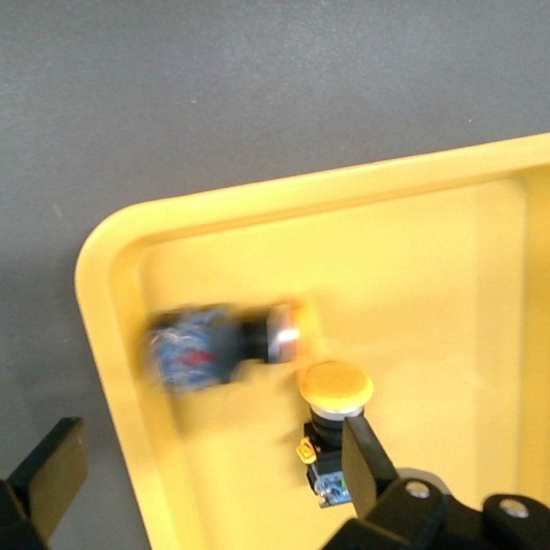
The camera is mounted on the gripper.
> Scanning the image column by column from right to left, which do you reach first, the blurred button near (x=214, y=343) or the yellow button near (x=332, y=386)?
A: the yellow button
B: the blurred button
A: the yellow button
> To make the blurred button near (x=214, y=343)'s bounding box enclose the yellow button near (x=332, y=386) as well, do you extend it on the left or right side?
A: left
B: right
B: right
